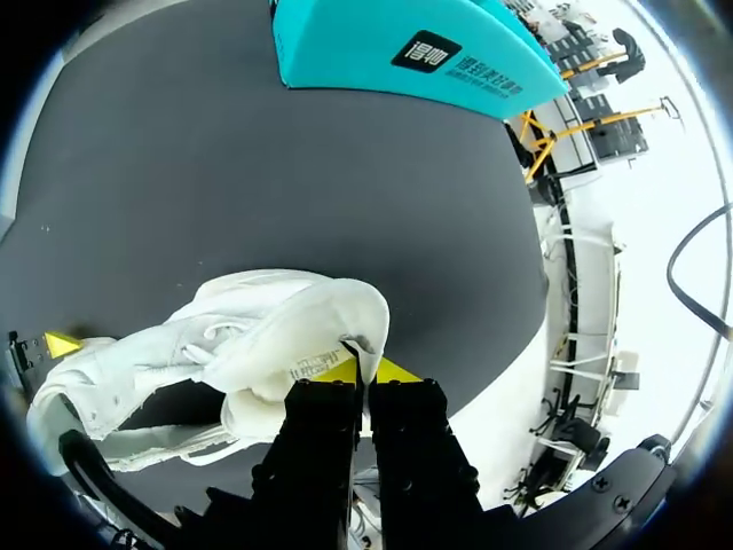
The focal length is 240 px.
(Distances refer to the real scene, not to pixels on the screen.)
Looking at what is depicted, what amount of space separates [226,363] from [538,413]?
10.492 ft

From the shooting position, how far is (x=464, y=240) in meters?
0.27

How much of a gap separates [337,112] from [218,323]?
21.3 cm

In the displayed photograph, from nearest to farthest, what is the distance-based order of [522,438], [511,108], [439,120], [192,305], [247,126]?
[192,305], [247,126], [439,120], [511,108], [522,438]

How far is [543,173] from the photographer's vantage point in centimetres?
188.5

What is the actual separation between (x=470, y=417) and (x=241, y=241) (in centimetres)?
178.1

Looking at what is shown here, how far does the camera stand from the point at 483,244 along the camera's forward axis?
0.929ft

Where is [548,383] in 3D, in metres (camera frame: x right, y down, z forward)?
(2.048, 1.288, 1.980)

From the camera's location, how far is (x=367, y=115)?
8.53 inches

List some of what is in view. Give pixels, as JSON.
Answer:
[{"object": "tongue", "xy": [332, 321]}]

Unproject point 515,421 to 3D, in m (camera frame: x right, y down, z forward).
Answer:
(1.421, 1.452, 1.680)

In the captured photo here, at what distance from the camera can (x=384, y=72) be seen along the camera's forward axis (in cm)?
18.9

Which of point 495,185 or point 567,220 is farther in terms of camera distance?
point 567,220

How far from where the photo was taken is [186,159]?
0.468ft

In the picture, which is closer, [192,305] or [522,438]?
[192,305]

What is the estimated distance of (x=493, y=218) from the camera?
296mm

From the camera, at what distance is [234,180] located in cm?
16.3

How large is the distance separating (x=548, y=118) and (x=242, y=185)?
3.07 m
